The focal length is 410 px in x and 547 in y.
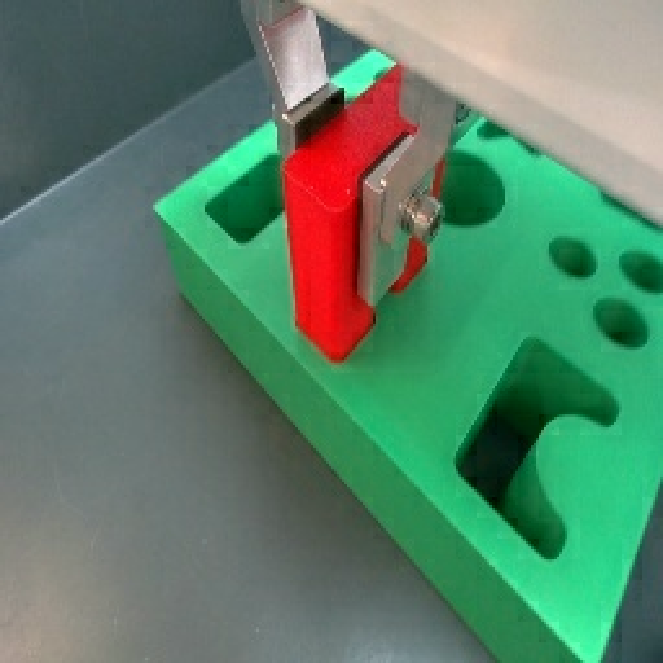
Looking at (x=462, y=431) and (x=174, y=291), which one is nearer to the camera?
(x=462, y=431)

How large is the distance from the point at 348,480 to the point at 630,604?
124mm

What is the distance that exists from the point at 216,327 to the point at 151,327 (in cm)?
4.7

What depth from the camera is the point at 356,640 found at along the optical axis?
16.3 centimetres

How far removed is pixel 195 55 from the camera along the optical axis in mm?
353

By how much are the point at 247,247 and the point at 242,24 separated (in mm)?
260

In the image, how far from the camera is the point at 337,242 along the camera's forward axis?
120 millimetres

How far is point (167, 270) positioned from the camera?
263 millimetres

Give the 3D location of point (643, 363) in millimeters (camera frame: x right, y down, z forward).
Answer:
(132, 10, 165)

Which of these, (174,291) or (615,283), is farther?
(174,291)

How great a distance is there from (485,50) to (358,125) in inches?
2.57

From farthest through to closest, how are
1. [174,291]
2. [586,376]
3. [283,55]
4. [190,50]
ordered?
1. [190,50]
2. [174,291]
3. [586,376]
4. [283,55]

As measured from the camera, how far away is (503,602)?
0.442 ft

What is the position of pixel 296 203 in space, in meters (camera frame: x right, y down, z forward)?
(-0.008, -0.029, 0.123)

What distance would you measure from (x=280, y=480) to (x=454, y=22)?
0.163 meters

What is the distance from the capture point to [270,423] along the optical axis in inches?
8.28

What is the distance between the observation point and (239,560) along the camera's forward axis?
179 millimetres

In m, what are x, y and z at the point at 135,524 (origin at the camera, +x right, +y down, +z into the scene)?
(-0.087, 0.067, 0.186)

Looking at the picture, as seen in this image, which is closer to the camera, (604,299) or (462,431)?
(462,431)

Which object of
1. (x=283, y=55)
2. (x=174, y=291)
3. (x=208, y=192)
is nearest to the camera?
(x=283, y=55)

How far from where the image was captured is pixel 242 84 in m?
0.376

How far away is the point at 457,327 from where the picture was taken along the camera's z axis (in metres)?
0.175

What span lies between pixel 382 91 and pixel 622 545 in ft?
0.458
